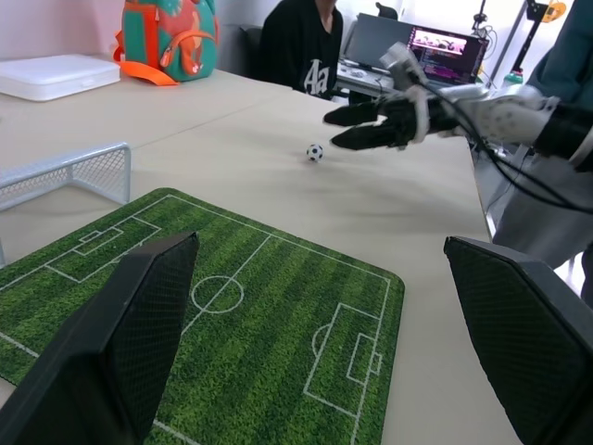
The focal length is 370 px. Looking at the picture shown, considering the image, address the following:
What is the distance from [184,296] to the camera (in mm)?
93

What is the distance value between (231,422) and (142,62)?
68.7 cm

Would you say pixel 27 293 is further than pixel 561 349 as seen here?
Yes

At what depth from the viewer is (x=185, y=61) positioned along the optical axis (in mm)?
696

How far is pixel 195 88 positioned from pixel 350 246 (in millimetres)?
543

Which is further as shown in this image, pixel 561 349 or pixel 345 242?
pixel 345 242

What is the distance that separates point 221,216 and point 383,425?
8.16 inches

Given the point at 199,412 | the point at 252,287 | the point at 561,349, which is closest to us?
the point at 561,349

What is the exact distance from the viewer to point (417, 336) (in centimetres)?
24.3

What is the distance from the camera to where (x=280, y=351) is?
0.206m

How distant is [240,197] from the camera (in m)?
0.369

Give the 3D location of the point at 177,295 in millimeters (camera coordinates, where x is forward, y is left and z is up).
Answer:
(86, 28, -17)

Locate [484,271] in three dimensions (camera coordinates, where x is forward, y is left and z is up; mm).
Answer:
(84, -43, -11)

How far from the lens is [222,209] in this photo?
332 millimetres

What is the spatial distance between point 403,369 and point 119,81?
0.682 metres

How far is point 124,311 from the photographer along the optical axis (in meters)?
0.061

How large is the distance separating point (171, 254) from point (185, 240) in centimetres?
1.2

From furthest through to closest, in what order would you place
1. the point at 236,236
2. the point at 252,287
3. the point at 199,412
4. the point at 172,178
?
the point at 172,178, the point at 236,236, the point at 252,287, the point at 199,412

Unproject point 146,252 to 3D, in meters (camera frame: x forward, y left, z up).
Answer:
(0.078, 0.032, -0.006)

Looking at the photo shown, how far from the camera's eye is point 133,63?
0.652 metres

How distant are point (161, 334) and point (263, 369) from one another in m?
0.132

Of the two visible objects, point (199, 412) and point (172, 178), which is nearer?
point (199, 412)

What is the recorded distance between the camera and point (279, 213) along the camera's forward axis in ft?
1.154
